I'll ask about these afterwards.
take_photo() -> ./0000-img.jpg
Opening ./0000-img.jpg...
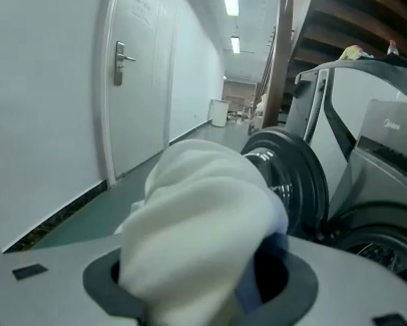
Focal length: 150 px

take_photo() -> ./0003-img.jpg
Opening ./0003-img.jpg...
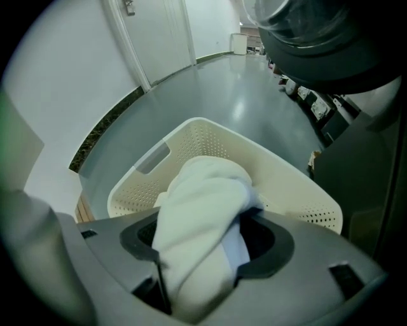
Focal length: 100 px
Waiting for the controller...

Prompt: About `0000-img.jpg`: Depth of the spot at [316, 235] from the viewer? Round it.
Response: about 0.3m

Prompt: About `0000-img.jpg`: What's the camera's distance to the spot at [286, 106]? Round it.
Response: about 1.8m

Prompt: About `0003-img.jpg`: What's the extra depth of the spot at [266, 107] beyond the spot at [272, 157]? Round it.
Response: about 0.3m

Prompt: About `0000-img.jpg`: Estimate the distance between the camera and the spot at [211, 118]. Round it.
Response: about 4.3m

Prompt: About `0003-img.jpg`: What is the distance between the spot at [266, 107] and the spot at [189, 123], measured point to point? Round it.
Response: about 0.5m

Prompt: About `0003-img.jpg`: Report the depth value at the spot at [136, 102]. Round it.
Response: about 0.7m

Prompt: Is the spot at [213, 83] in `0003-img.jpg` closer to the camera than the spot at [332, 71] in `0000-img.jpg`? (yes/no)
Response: no

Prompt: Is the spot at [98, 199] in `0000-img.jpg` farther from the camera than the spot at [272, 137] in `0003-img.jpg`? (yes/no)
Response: yes

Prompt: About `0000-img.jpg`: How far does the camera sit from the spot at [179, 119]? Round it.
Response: about 2.4m

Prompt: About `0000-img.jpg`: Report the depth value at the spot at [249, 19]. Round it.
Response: about 2.3m

